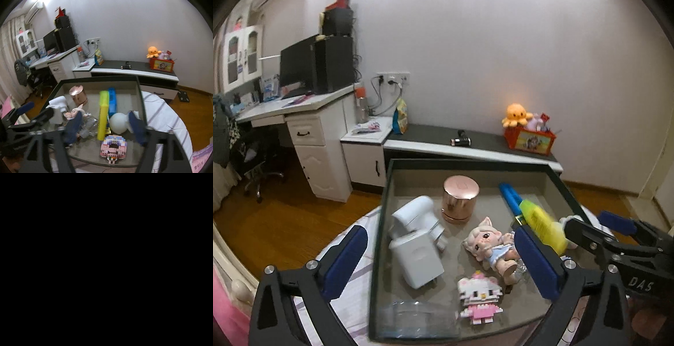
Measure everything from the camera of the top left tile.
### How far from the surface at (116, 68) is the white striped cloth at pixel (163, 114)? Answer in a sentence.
In the real scene, the white striped cloth at pixel (163, 114) and the surface at (116, 68) are separated by 91.6 cm, point to point.

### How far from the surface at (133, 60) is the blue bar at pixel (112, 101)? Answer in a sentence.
In the real scene, the blue bar at pixel (112, 101) and the surface at (133, 60) are separated by 109.8 cm, point to point.

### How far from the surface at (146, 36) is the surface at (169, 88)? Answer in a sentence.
In the real scene, the surface at (169, 88) and the surface at (146, 36) are separated by 74.8 cm, point to point.

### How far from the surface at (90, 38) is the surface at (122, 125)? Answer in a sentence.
In the real scene, the surface at (122, 125) and the surface at (90, 38) are separated by 130.9 cm, point to point.

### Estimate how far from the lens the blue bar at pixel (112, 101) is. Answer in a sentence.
Along the camera's viewing axis, the blue bar at pixel (112, 101) is 22.7 cm out.

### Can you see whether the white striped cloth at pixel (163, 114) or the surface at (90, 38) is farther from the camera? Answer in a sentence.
Of the pair the white striped cloth at pixel (163, 114) and the surface at (90, 38), the one farther out is the surface at (90, 38).

